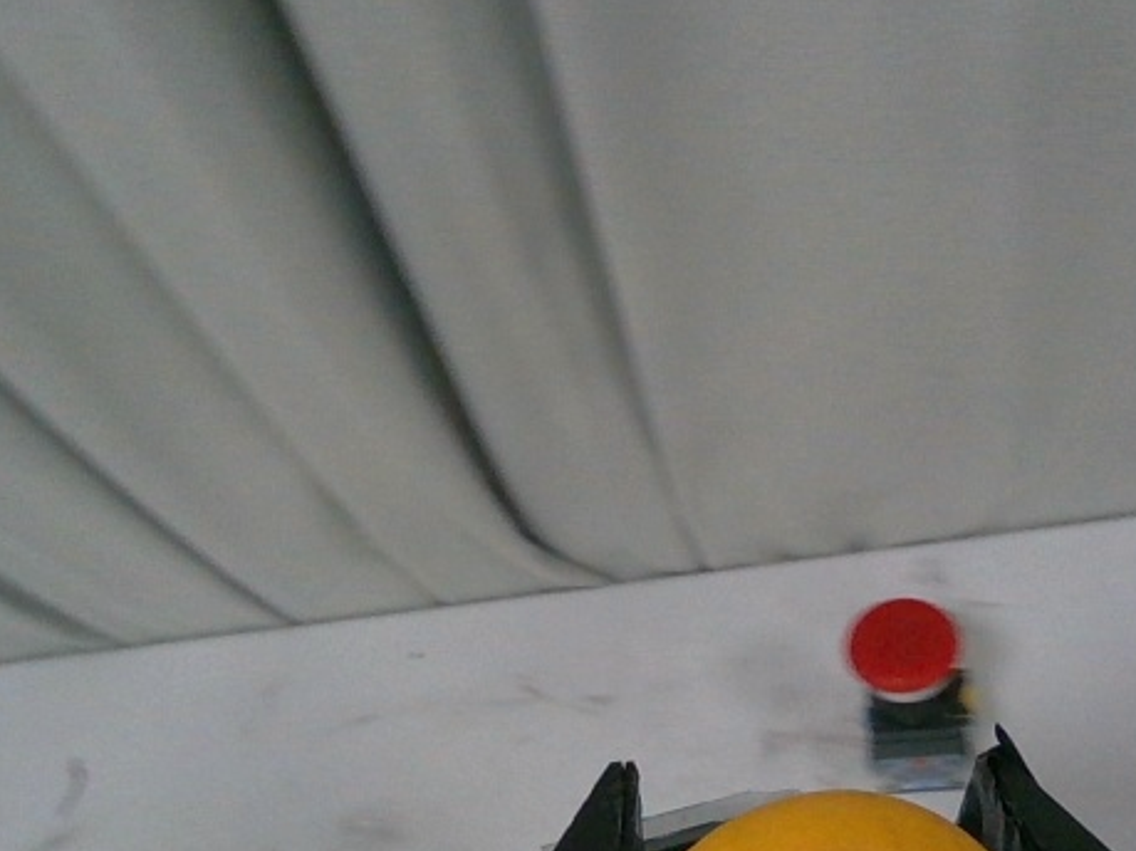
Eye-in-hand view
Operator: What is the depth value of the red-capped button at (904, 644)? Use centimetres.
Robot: about 32.5 centimetres
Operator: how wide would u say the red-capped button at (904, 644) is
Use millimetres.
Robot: about 35 millimetres
